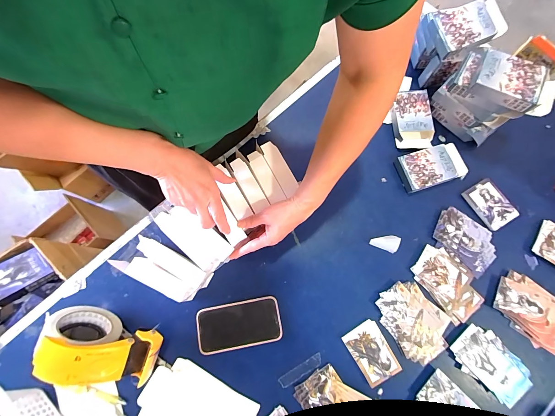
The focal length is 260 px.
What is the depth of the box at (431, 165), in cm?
54.7
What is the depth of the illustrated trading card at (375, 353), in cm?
47.1
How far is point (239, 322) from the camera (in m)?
0.481
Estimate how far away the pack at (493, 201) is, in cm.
53.0
